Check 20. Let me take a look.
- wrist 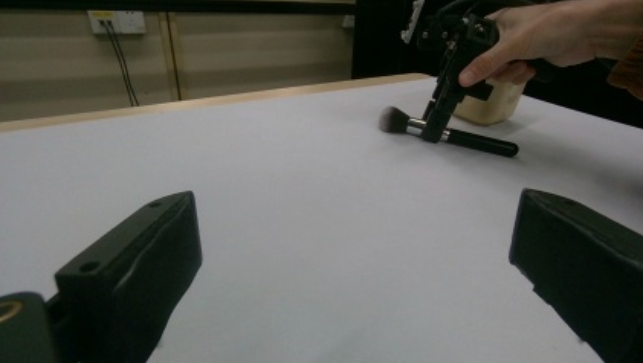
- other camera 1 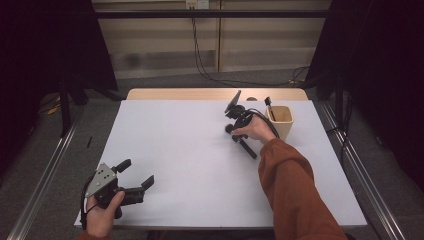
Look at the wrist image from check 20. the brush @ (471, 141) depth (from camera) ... 0.387 m
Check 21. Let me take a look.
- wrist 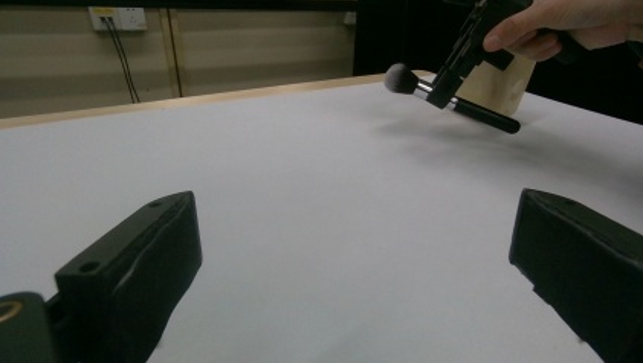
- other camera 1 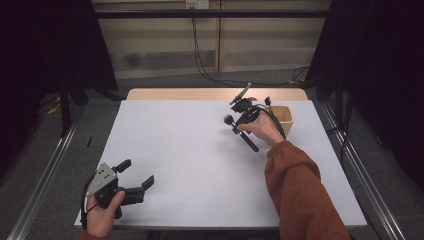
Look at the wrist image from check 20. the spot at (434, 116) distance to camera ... 0.380 m
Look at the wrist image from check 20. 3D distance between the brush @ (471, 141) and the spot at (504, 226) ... 0.146 m
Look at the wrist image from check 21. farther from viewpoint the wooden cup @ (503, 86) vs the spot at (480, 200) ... the wooden cup @ (503, 86)
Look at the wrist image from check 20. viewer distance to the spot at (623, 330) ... 0.061 m
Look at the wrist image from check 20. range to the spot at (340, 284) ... 0.208 m
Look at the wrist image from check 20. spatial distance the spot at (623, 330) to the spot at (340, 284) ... 0.158 m
